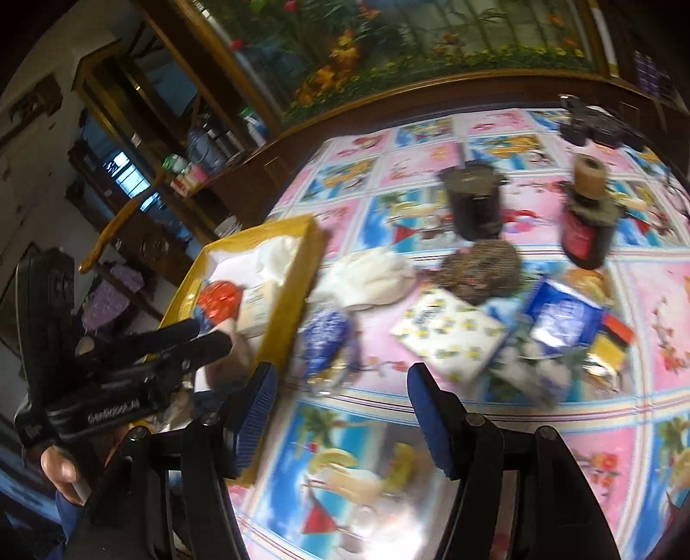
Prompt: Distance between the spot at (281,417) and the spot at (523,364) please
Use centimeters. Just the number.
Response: 20.2

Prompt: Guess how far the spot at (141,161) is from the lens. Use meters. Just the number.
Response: 1.529

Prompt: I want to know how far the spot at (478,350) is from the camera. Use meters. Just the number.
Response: 0.152

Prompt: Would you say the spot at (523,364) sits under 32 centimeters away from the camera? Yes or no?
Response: Yes.

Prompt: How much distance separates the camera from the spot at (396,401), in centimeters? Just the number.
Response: 18.5

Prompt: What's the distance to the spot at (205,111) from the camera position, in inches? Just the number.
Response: 53.7

